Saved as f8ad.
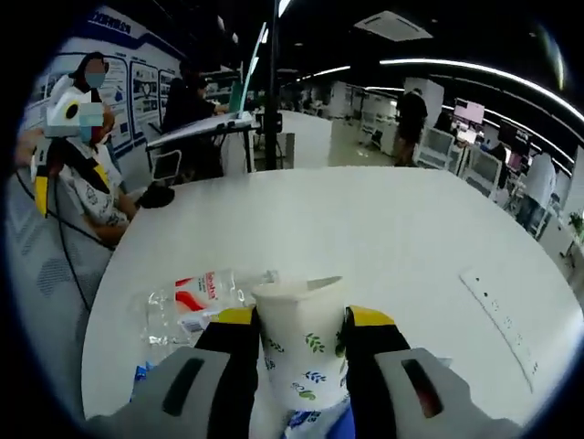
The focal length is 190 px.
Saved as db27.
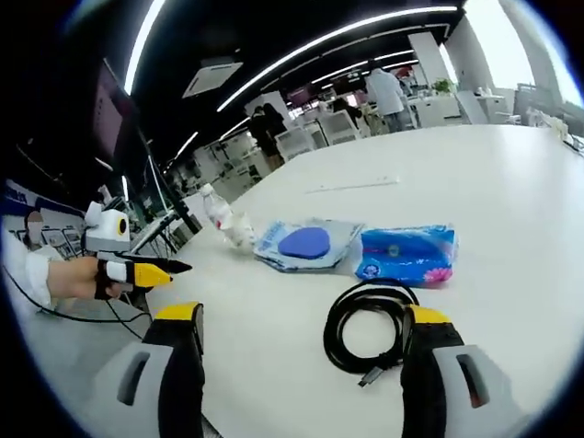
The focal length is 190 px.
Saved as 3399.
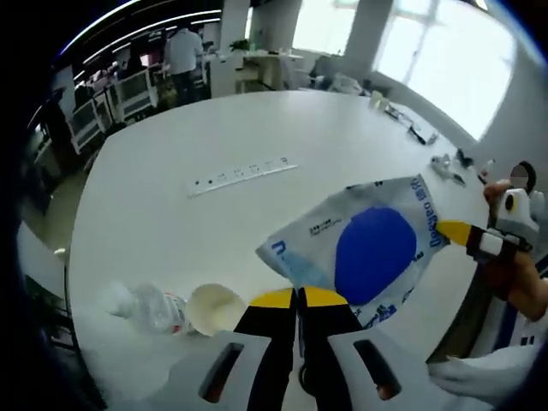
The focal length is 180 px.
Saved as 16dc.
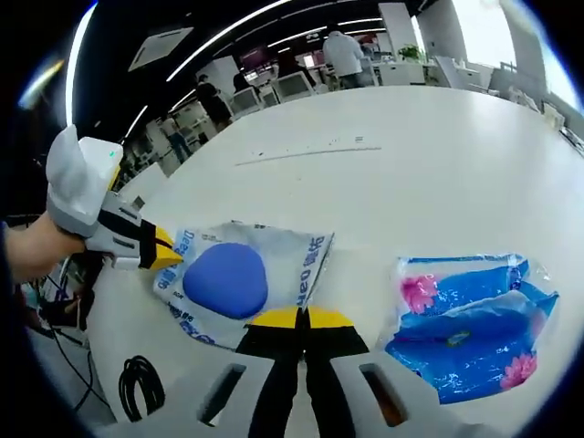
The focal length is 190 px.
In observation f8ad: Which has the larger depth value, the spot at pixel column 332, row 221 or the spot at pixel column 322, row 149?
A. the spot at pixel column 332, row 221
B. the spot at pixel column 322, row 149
B
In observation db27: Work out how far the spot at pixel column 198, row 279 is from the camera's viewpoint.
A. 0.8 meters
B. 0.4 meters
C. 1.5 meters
B
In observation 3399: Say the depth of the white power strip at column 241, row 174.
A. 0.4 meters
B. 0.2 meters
A
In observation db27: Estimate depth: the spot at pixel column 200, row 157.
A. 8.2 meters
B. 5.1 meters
B
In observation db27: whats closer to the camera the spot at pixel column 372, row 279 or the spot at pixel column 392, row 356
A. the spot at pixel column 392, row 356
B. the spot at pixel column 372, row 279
A
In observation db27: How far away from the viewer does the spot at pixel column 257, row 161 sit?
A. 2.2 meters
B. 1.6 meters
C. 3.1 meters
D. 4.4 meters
D
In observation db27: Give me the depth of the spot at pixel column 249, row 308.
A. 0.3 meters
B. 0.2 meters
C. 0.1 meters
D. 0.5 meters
A
